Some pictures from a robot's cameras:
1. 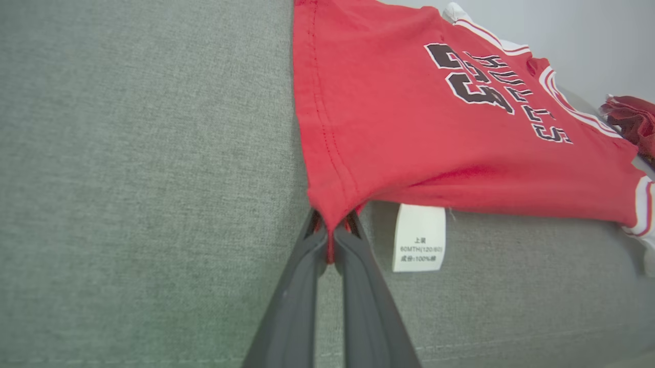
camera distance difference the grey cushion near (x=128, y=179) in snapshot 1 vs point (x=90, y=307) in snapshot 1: 2 cm
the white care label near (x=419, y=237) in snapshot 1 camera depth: 12 cm
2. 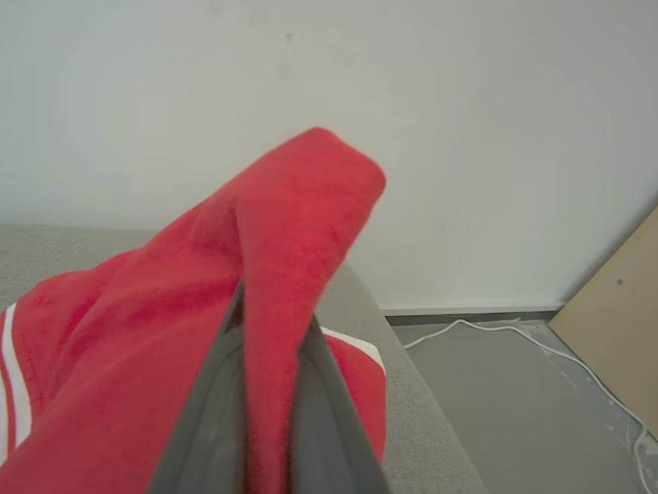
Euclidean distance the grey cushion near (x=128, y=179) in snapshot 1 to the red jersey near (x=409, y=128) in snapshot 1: 15 cm
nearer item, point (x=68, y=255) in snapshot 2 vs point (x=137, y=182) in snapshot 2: point (x=68, y=255) in snapshot 2
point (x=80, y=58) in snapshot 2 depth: 32 cm
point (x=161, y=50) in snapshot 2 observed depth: 34 cm
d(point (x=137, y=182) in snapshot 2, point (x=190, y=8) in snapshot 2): 22 cm
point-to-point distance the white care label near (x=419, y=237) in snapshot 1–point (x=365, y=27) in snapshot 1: 17 cm
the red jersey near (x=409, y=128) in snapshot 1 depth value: 16 cm
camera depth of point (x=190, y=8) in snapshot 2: 33 cm
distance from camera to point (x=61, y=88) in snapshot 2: 33 cm
